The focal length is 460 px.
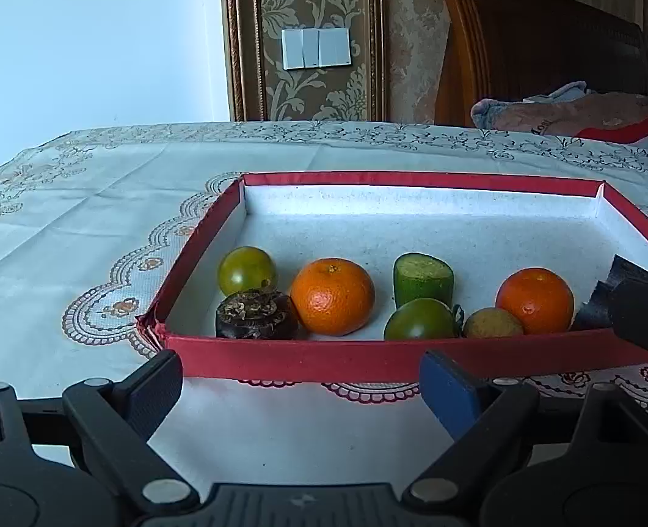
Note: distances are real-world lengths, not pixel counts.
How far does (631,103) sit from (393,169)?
58.69 inches

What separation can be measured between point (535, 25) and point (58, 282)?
5.138ft

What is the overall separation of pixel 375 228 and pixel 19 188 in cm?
43.1

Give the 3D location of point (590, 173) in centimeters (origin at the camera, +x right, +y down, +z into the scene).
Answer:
(31.5, -10.3, 46.7)

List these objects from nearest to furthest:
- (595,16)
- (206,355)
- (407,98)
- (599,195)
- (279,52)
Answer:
(206,355) < (599,195) < (279,52) < (407,98) < (595,16)

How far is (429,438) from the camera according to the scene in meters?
0.180

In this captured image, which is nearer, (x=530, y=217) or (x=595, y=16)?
(x=530, y=217)

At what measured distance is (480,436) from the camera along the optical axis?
0.078 metres

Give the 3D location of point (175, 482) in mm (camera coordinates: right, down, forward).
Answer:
(-22, 33, 60)

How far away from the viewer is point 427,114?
1.263m

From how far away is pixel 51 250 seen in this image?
12.79 inches

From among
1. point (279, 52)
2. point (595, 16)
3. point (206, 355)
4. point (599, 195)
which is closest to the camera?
point (206, 355)

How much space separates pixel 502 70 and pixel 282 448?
1.315 meters

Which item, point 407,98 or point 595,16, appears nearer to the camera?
point 407,98

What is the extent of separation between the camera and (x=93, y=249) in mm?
327

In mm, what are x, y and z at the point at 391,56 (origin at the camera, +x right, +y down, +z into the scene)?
(185, -548, 1124)

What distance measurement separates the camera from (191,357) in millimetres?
199

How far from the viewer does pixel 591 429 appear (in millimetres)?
73

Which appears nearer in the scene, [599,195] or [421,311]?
[421,311]

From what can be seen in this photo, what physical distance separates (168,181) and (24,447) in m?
0.421

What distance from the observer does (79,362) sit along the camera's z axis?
217 millimetres

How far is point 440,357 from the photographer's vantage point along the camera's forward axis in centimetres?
13.4

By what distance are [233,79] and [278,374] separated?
0.806m
